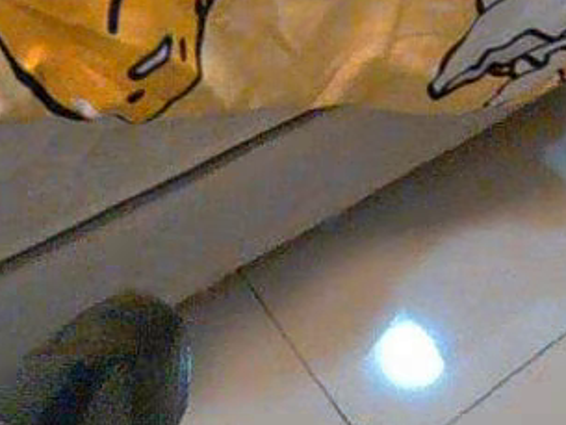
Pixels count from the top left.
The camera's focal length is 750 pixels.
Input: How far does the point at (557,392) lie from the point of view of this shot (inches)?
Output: 30.3
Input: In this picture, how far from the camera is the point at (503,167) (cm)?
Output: 86.6
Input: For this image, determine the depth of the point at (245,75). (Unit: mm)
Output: 444
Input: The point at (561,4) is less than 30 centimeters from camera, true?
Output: Nope.
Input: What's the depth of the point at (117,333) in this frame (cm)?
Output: 8.6
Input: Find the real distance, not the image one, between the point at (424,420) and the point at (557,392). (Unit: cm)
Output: 15.4
